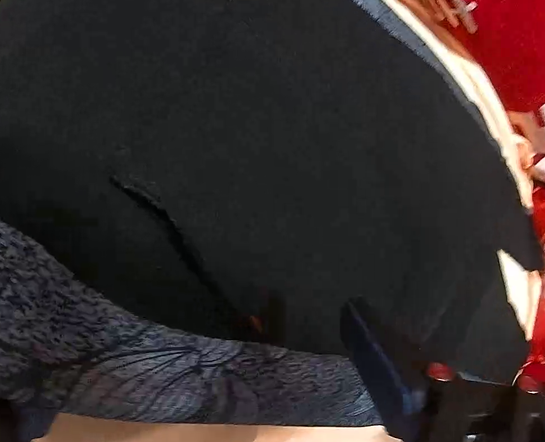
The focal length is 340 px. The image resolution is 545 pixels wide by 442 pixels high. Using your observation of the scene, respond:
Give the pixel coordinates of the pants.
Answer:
(215,93)

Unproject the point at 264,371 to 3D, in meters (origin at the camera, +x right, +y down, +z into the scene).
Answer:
(-0.001, 0.057, 0.122)

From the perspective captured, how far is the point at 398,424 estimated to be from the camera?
0.235 ft

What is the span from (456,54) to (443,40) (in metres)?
0.032

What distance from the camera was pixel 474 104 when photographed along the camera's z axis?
0.393 metres

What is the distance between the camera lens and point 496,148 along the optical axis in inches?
16.99

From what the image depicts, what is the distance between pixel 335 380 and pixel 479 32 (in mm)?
454

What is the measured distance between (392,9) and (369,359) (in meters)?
0.340

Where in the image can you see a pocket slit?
[159,216]

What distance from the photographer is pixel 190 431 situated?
136 millimetres

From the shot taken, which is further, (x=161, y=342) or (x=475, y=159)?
(x=475, y=159)

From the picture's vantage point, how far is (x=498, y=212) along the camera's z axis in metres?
0.381

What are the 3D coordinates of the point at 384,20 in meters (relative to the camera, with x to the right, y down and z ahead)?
(0.114, -0.182, 0.273)

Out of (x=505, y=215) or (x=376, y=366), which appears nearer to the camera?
(x=376, y=366)

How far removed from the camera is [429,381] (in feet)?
0.236

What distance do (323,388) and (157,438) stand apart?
78 millimetres

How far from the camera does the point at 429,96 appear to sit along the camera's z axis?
295 millimetres

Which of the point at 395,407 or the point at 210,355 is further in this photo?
the point at 210,355

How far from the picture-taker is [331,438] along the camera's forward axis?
20.2 centimetres
